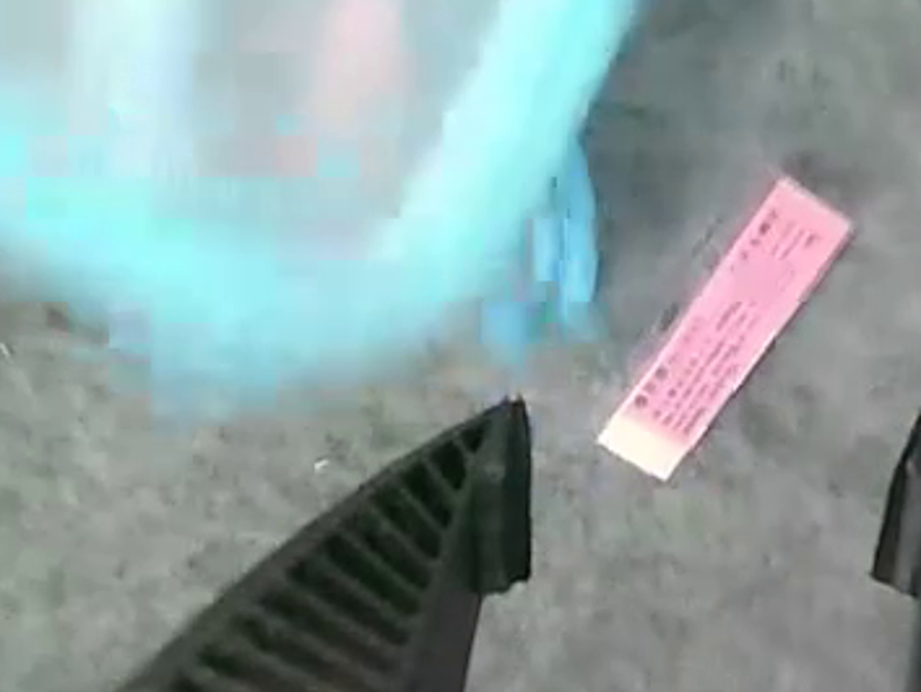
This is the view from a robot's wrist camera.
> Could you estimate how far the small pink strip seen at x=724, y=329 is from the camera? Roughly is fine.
21 cm
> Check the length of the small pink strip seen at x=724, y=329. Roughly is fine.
6 cm
